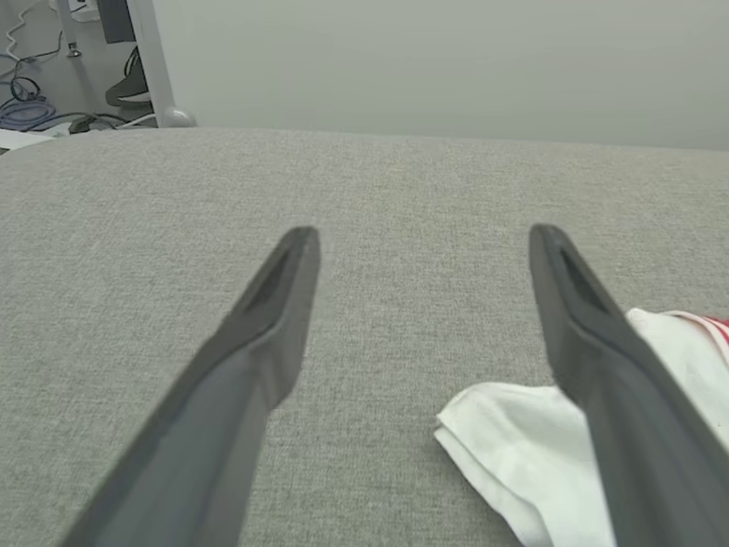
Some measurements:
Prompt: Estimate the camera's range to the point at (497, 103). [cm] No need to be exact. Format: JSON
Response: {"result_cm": 61}

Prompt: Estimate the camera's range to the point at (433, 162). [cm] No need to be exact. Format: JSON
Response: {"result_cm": 36}

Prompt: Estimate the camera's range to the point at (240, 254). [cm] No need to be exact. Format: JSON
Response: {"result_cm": 29}

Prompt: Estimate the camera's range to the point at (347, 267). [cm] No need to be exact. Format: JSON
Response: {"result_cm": 28}

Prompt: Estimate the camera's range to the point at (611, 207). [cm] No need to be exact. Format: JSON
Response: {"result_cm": 31}

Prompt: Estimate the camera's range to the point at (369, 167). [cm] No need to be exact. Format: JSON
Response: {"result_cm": 35}

